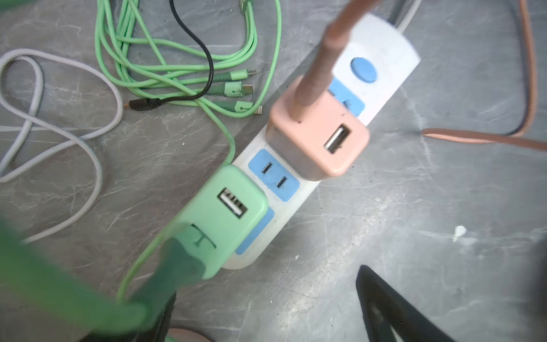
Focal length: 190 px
Which side is the pink plug at (x=320, y=139) on compared to the green plug at (x=228, y=219) in the image, right or left? right
From the camera's viewpoint, does the pink plug at (x=320, y=139) sit closer or farther than the free blue socket at (x=273, y=174)? closer
Looking at the picture, would you say the white power strip at (x=382, y=38) is left or right of the free blue socket at (x=273, y=174)? right
Based on the image, is the free blue socket at (x=273, y=174) less than 4 centimeters across? (Y/N) Y
Along the camera's depth axis, is the white power strip at (x=382, y=38) closer or farther than the green plug at (x=228, y=219)? farther
can you tell me if the pink plug at (x=320, y=139) is down or up from the green plug at (x=228, y=219) in the picture? up
Relative to the photo, should the white power strip at (x=382, y=38) be pushed down or up so it arrives at the pink plug at (x=320, y=139)? down
